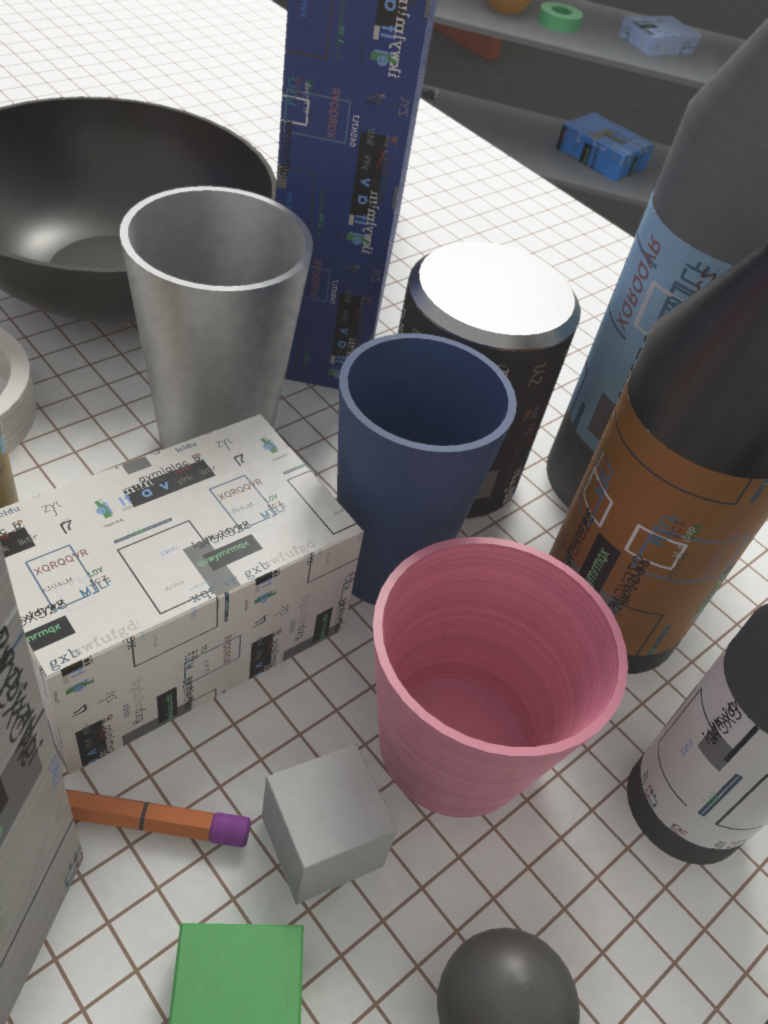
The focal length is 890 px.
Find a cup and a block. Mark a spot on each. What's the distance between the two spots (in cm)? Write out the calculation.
Cup: at (214, 329), depth ≈ 34.9 cm
Block: at (327, 822), depth ≈ 28.7 cm
Gap in the image plane ≈ 17.8 cm
Depth gap = 34.9 - 28.7 = 6.2 cm
Distance = sqrt(gap in the image plane^2 + depth gap^2) = sqrt(17.8^2 + 6.2^2) = 18.8 cm
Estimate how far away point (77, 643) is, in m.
0.28
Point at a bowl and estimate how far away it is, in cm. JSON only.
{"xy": [92, 187], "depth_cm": 54.3}
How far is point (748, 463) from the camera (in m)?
0.29
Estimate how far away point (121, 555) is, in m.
0.30
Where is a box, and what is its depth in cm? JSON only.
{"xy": [174, 581], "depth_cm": 30.1}
